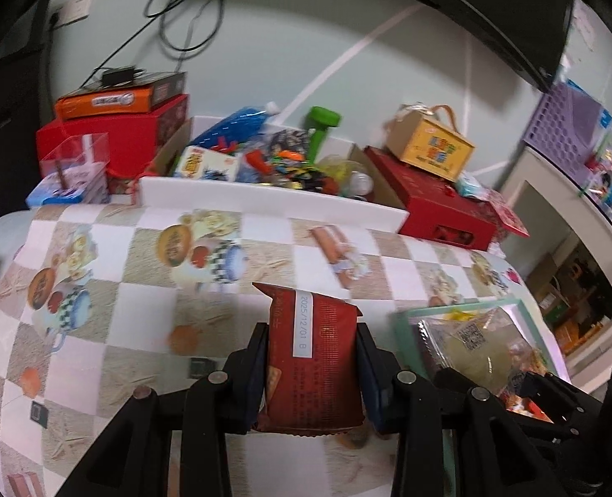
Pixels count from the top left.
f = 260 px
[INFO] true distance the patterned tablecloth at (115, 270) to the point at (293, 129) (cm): 46
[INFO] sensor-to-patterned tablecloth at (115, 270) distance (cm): 21
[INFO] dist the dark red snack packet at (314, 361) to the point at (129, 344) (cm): 18
